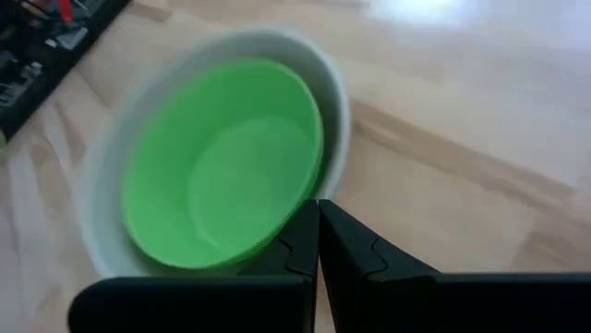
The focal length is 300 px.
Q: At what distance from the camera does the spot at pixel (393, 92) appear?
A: 20.1 cm, roughly.
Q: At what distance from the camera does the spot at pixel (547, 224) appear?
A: 13.3 cm, roughly.
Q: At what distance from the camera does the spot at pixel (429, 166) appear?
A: 16.9 cm, roughly.
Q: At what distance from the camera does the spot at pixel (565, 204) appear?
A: 13.3 cm, roughly.
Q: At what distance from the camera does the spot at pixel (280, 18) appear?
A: 30.5 cm, roughly.
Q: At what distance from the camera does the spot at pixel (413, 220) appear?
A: 16.0 cm, roughly.
